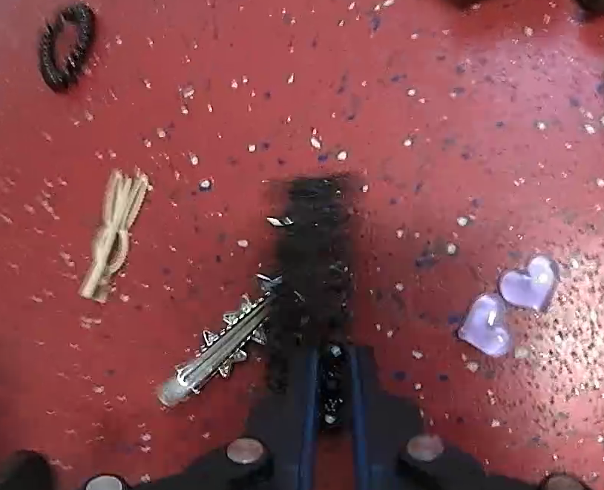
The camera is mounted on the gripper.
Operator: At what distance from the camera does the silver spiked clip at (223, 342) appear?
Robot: 5.7 in
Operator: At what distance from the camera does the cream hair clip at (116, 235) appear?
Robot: 7.0 in
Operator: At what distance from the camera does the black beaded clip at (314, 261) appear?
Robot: 5.3 in
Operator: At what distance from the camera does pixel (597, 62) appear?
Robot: 4.7 in
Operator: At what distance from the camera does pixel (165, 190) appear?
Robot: 6.7 in
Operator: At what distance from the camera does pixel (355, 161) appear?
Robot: 5.7 in
